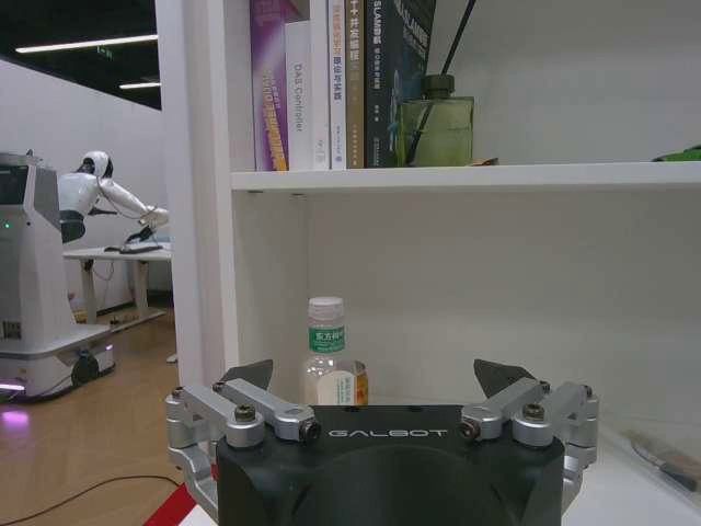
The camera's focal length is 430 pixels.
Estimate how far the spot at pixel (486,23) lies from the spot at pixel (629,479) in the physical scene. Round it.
Looks like 61 cm.
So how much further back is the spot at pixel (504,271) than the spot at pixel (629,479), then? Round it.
15 cm more distance.
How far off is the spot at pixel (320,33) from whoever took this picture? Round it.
Approximately 47 cm.
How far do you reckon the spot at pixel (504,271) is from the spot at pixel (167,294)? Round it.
roughly 463 cm
